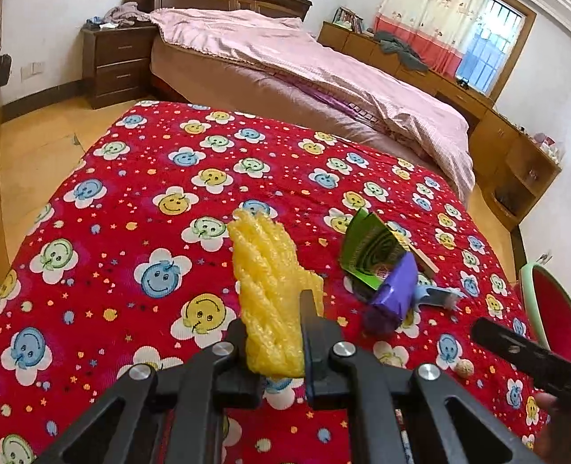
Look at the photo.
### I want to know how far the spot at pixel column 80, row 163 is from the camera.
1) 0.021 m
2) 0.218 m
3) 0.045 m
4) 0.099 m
2

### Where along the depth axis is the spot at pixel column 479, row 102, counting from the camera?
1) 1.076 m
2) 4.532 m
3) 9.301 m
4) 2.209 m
4

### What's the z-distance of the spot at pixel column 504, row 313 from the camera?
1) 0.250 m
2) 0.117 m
1

